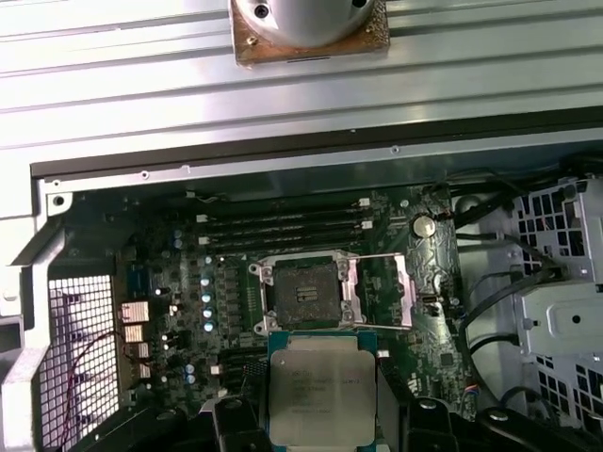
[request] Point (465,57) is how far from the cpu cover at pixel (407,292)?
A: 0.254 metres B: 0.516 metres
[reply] A: 0.254 metres
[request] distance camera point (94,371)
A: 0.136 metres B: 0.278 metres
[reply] B: 0.278 metres
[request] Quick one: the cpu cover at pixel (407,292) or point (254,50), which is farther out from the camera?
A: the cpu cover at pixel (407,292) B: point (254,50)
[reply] B: point (254,50)
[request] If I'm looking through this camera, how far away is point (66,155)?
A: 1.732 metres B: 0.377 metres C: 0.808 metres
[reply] B: 0.377 metres
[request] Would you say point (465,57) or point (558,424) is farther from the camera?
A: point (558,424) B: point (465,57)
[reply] B: point (465,57)
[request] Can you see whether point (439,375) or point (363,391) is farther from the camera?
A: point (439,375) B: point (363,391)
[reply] A: point (439,375)
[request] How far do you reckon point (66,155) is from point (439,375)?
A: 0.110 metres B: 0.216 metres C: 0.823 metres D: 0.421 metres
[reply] D: 0.421 metres
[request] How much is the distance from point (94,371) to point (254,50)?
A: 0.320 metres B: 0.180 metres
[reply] A: 0.320 metres
